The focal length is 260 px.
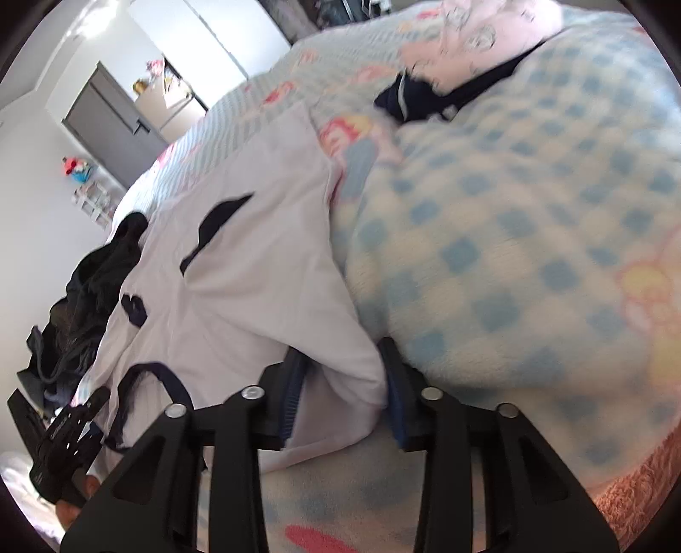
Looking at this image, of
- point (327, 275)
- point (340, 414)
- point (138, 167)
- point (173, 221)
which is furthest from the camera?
point (138, 167)

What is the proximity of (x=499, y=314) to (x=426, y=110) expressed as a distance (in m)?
0.205

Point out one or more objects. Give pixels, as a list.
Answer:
- navy neck band (157, 370)

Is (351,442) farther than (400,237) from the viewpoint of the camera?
No

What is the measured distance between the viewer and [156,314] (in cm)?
22.0

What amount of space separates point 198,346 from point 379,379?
12.3cm

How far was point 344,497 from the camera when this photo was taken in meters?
0.077

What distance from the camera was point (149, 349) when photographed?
0.187 meters

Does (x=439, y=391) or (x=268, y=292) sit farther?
(x=268, y=292)

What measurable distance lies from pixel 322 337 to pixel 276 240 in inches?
2.67

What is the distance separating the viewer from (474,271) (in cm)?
8.7

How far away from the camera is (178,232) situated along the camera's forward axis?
1.119 ft

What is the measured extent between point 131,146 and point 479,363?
10.770 ft

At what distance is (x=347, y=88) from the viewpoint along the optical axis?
362 mm

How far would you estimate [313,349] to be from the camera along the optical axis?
0.325 ft

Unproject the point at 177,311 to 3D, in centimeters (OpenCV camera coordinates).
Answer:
(-13.6, 2.9, 18.9)

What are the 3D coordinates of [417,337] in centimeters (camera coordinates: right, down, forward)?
(2.9, 2.2, 9.0)

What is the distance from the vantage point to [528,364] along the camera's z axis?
6.7 centimetres
